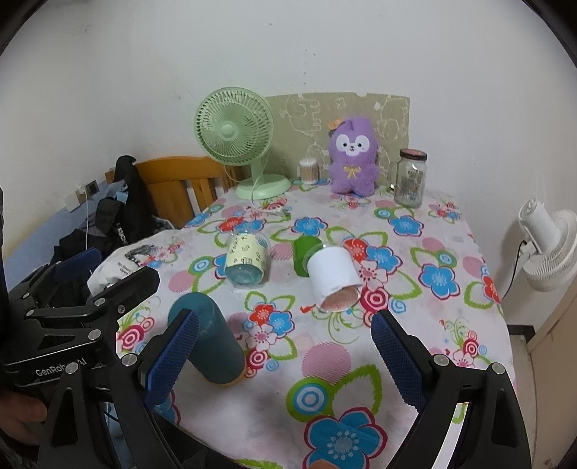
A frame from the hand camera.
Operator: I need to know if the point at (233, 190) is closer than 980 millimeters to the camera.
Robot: yes
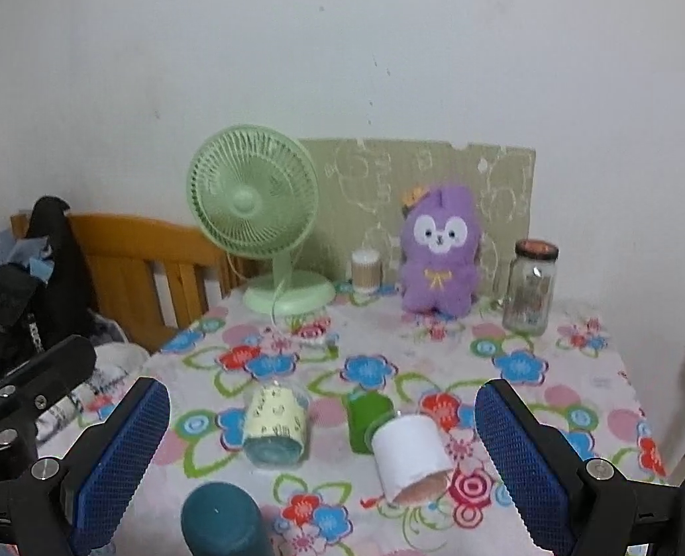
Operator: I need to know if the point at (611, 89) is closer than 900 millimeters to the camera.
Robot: yes
